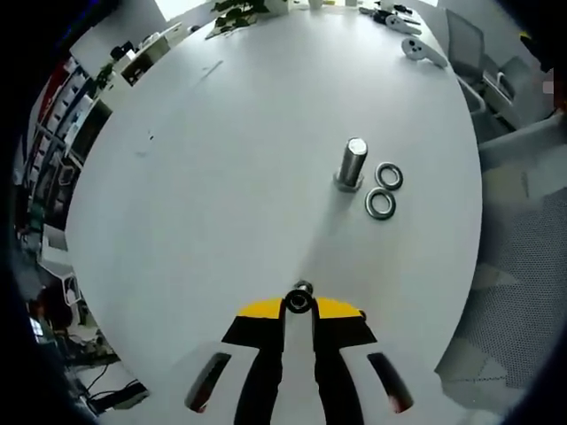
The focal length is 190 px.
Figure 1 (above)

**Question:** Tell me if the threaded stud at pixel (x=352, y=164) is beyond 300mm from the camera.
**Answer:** no

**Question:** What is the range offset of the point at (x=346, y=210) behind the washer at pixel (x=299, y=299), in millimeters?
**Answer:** 80mm

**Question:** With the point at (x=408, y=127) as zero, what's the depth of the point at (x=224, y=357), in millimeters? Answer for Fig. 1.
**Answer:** -152mm

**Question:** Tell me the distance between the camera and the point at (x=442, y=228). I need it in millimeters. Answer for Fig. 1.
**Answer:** 171mm

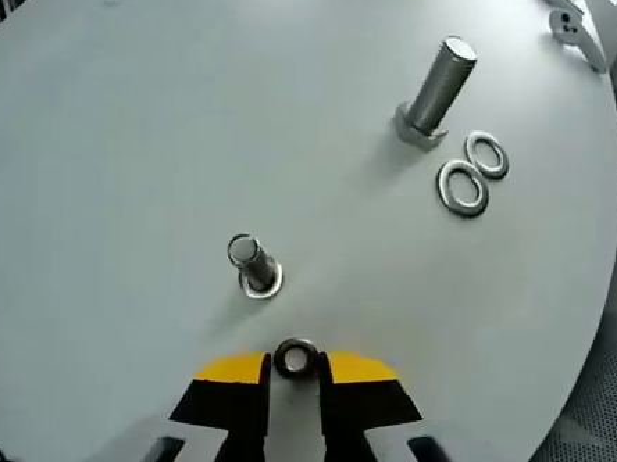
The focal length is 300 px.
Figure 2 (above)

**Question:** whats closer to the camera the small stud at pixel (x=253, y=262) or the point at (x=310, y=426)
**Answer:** the small stud at pixel (x=253, y=262)

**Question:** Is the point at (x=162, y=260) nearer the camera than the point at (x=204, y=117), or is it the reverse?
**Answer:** the point at (x=162, y=260)

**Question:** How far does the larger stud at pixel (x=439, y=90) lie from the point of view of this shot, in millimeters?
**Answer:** 120mm

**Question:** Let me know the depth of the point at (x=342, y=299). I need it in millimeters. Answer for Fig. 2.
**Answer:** 132mm

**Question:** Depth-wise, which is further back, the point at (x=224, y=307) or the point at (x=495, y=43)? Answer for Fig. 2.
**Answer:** the point at (x=495, y=43)

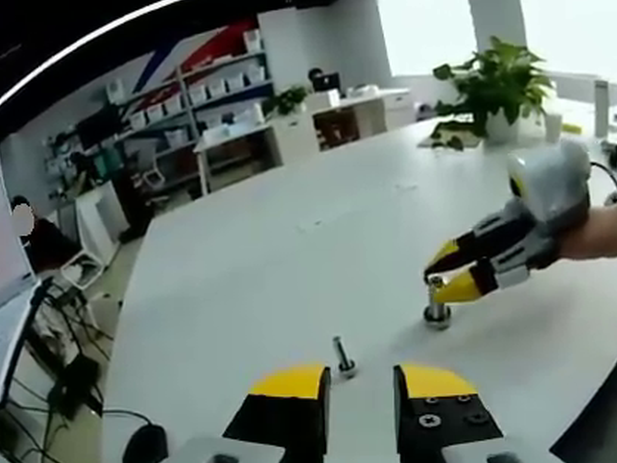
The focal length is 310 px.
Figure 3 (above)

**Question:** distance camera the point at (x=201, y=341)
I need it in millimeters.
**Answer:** 439mm

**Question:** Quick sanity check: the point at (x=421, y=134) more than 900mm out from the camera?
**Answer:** yes

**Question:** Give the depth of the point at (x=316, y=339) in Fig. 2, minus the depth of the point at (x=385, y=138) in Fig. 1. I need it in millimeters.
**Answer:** -80mm

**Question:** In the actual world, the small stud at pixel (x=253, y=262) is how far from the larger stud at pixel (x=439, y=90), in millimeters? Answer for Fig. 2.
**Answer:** 117mm

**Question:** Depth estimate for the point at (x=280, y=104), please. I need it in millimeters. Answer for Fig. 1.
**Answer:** 241mm

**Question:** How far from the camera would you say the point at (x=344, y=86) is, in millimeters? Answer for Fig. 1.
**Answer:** 239mm

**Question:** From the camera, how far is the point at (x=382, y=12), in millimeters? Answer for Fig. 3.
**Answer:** 3383mm

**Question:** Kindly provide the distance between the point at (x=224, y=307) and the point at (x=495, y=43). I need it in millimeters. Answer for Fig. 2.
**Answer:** 334mm

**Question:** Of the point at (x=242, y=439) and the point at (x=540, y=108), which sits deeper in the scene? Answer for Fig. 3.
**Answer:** the point at (x=540, y=108)

